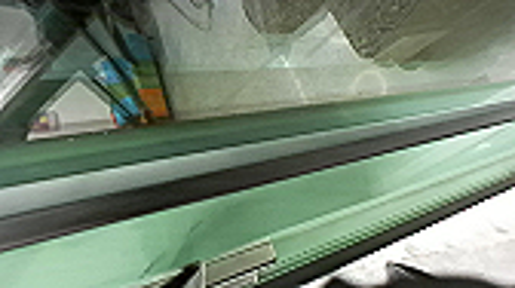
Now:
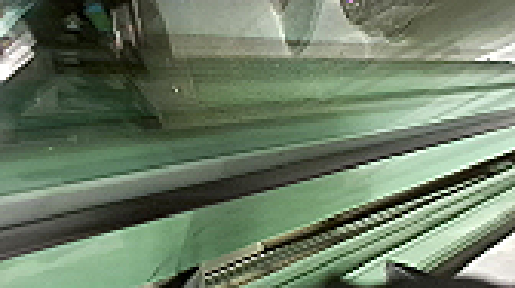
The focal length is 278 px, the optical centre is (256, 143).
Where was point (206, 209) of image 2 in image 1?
[143, 165]
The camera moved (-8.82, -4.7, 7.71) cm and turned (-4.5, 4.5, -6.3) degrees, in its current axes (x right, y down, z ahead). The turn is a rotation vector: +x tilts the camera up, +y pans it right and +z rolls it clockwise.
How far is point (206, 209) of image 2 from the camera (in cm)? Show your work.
Same point in image 1: (143, 165)
Lens distortion: small
With the camera's turn undone = (143, 165) rotated by (4.5, -4.5, 6.3) degrees = (116, 129)
Disparity in x = 116 - 206 = -90 px
Pixels from centre = 116 - 256 = -140 px
Depth = (focal length × move right - pixels from centre × move ahead) / disparity = (278 × (-8.82) - (-140) × 7.71) / (-90) = (-2451.96 - (-1079.4)) / (-90) = -1372.56 / (-90) = 15.3 cm
